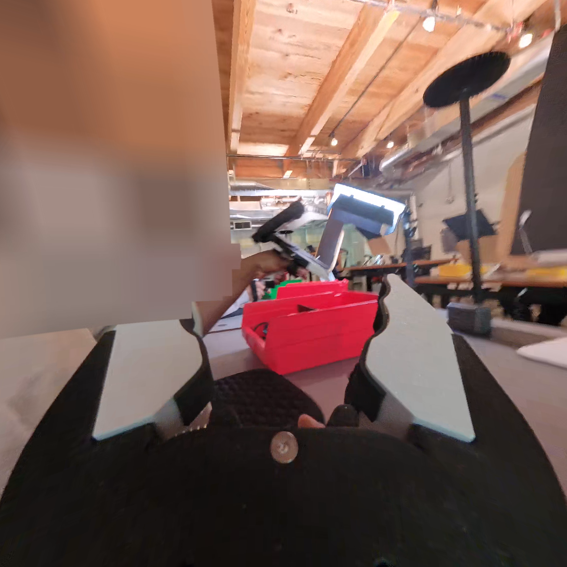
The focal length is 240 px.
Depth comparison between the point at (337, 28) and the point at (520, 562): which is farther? The point at (337, 28), by depth.
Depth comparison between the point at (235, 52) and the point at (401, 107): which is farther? The point at (401, 107), by depth.
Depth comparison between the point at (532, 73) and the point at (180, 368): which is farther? The point at (532, 73), by depth.
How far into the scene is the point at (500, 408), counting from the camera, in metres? Approximately 0.06 m.
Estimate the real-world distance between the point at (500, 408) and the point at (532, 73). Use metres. Just about 4.00 m.
